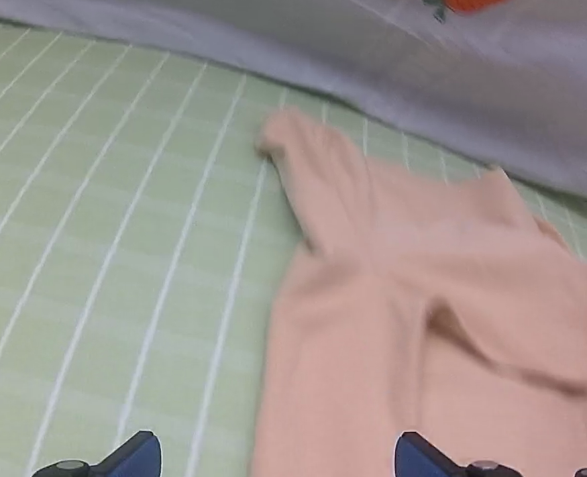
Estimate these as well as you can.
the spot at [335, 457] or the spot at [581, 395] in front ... The spot at [335, 457]
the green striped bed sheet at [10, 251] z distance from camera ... 10.6 inches
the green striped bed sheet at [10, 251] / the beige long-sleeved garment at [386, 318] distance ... 9.1 inches
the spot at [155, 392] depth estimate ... 9.4 inches
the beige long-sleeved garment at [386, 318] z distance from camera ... 11.2 inches
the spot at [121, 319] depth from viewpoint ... 10.3 inches
